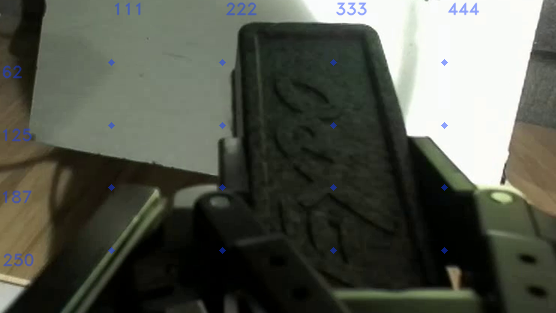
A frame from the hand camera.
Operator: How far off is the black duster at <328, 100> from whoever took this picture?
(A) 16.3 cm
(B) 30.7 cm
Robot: A
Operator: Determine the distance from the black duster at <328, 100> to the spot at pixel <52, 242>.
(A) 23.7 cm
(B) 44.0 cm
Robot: B
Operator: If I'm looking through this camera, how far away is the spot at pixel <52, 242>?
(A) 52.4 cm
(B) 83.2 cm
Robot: A
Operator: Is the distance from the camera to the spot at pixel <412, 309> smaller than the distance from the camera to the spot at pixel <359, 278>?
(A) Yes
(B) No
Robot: A
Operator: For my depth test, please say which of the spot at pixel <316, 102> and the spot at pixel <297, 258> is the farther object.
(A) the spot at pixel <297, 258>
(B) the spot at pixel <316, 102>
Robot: B
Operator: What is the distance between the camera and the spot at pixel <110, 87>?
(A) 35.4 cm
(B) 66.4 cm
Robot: A
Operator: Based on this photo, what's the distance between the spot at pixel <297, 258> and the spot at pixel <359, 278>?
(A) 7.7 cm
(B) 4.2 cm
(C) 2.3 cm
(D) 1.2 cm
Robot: B
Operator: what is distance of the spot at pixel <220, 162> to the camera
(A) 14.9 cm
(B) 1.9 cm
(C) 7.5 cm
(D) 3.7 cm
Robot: A
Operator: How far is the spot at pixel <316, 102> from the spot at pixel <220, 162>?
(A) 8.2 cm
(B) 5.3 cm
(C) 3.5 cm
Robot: C
